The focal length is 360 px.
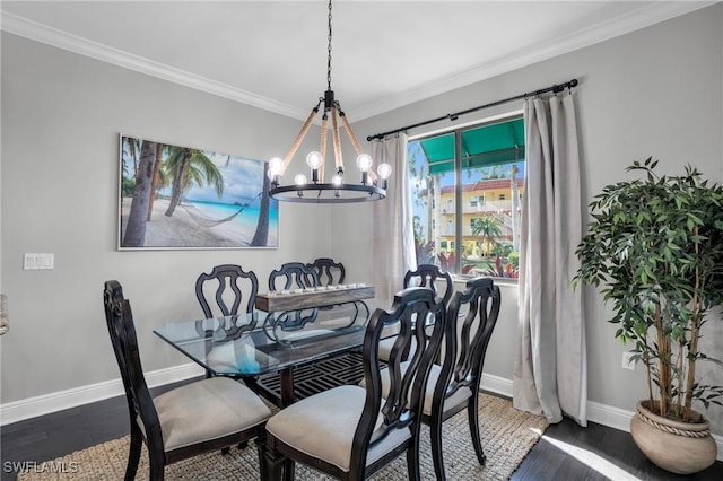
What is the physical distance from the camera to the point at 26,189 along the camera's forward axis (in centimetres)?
254

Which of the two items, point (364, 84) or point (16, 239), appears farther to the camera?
point (364, 84)

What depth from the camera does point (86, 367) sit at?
9.18 feet

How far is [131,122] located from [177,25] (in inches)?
37.5

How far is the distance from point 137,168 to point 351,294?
2126mm

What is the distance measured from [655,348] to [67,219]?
13.6ft

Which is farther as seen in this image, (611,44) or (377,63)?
(377,63)

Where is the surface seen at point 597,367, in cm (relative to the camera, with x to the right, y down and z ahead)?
(168, 91, 256)

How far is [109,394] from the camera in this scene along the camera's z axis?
2.88 m

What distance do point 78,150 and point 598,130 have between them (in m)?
3.86

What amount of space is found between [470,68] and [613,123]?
4.02 feet

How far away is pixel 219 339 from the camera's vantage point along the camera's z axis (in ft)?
6.84

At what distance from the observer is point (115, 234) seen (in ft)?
9.60

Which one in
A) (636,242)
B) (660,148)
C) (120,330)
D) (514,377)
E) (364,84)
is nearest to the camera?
(120,330)

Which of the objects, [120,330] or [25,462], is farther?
[25,462]

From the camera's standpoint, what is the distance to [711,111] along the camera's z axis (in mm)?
2158

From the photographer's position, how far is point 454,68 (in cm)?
312

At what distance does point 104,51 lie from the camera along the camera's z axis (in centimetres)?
280

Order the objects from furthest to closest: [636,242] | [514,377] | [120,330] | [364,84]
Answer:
[364,84]
[514,377]
[636,242]
[120,330]

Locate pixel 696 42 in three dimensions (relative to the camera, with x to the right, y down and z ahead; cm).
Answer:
(207, -122, 221)

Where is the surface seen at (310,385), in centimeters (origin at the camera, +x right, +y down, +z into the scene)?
(-33, 94, 231)

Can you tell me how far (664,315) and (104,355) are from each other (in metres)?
3.84

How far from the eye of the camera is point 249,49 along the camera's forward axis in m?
2.82
